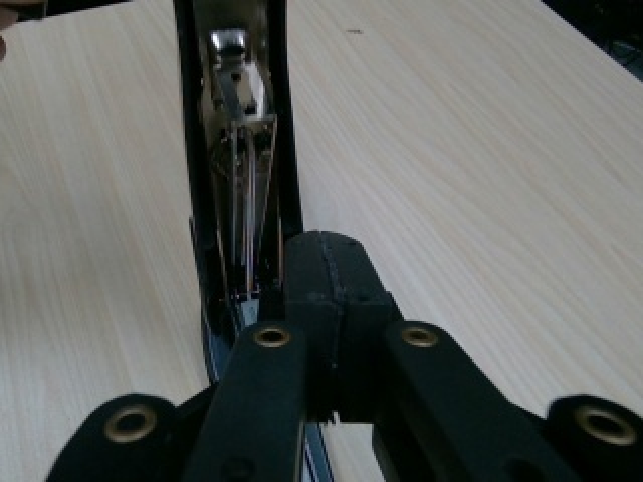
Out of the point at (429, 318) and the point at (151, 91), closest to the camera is the point at (429, 318).
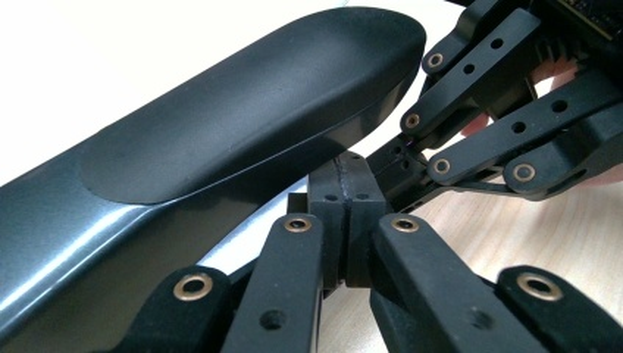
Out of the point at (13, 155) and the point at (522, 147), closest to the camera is the point at (522, 147).
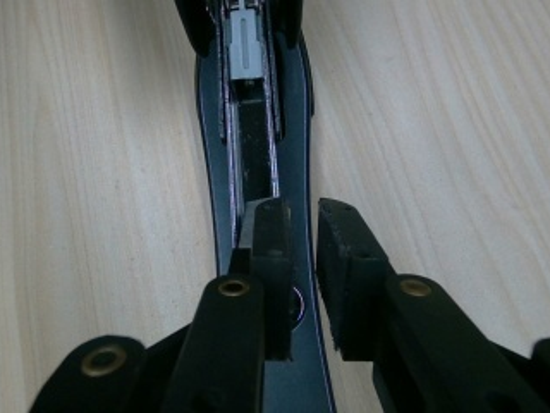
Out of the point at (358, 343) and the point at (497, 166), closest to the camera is the point at (358, 343).
